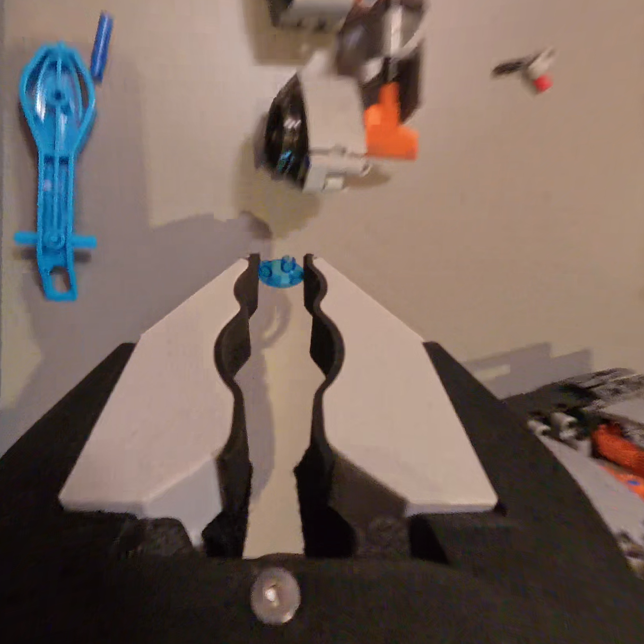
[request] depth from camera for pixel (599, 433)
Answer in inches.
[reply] 9in
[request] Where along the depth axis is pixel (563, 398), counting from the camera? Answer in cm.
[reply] 25cm
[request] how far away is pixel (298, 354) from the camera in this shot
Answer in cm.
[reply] 21cm
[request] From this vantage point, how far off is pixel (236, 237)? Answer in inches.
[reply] 8in
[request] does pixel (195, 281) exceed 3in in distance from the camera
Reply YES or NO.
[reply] YES
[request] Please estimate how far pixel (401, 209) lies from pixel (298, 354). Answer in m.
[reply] 0.09m
